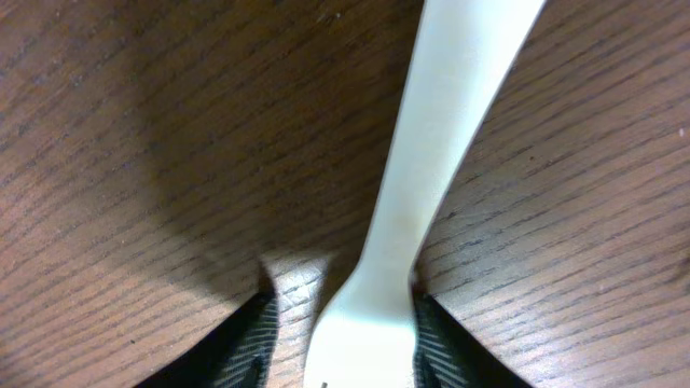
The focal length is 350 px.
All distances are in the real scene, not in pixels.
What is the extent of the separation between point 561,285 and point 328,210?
0.066 metres

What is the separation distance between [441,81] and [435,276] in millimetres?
50

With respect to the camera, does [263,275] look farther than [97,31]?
Yes

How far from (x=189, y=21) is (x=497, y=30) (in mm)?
60

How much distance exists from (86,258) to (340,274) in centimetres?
6.8

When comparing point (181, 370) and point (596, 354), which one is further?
point (596, 354)

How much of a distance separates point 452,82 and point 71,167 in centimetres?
8.8

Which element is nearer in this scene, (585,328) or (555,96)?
(555,96)

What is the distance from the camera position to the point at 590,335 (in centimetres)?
10.0

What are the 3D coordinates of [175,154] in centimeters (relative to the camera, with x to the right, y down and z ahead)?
(-3.8, -0.9, 7.9)

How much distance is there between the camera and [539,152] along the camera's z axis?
7.7 cm

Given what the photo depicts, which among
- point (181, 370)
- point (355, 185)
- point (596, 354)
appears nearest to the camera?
point (181, 370)

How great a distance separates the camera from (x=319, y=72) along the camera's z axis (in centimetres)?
7.1

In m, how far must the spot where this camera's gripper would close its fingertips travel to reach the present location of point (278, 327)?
0.020

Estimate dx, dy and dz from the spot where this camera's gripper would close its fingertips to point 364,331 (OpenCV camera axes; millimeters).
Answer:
(6, 3, 0)

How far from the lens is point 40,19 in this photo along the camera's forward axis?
6.8 cm

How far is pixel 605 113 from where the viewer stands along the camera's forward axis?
0.241ft

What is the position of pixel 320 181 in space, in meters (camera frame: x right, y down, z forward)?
(-0.005, -0.003, 0.081)

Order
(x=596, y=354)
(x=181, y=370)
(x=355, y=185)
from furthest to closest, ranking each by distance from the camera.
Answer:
1. (x=596, y=354)
2. (x=355, y=185)
3. (x=181, y=370)

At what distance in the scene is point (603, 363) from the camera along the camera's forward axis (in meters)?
0.105

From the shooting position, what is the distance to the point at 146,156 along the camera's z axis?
0.261ft

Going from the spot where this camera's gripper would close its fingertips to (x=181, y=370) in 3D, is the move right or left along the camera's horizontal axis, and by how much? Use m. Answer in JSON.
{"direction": "left", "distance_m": 0.028}

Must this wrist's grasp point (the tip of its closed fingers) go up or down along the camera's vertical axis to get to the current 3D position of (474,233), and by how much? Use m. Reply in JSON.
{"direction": "up", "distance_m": 0.025}

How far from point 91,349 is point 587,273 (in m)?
0.146

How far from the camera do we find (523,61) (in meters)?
0.069

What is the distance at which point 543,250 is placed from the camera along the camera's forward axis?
3.47 inches

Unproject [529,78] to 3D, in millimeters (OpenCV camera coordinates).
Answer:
(38, -23, 71)
